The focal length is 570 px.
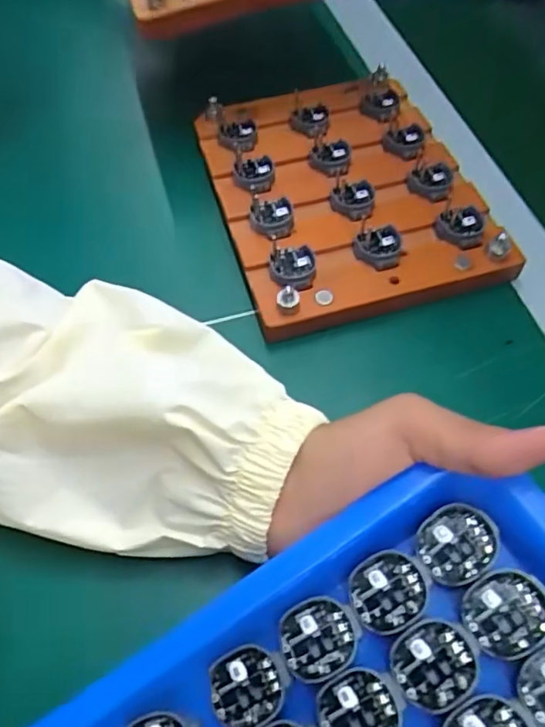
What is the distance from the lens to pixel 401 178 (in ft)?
1.164

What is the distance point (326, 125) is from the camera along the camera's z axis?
1.250 feet

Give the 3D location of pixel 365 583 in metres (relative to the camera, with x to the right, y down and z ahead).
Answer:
(0.034, 0.080, 0.206)

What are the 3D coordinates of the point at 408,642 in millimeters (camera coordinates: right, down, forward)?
(47, 95, 194)

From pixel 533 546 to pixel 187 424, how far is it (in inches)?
5.13

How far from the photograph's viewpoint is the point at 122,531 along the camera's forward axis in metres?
0.237

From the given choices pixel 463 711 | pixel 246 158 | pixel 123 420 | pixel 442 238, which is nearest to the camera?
pixel 463 711

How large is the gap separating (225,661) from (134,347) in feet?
0.400

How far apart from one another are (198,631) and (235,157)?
280mm

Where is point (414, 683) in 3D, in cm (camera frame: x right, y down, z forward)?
(4.7, 10.7, 18.9)

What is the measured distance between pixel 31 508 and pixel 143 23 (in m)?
0.275

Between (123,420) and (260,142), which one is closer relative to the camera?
(123,420)

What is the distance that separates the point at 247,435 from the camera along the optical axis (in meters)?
0.221

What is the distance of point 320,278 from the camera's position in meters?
0.313

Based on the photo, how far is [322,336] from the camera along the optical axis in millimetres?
310

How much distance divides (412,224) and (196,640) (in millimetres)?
249

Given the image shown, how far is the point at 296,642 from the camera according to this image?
0.663 ft

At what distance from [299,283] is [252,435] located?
0.112 m

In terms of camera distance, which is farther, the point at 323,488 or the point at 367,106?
the point at 367,106

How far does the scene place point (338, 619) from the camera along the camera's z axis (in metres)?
0.203

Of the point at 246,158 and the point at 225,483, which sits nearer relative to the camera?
the point at 225,483

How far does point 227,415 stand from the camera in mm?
220

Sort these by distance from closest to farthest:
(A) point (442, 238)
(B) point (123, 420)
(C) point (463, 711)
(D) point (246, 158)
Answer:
(C) point (463, 711)
(B) point (123, 420)
(A) point (442, 238)
(D) point (246, 158)
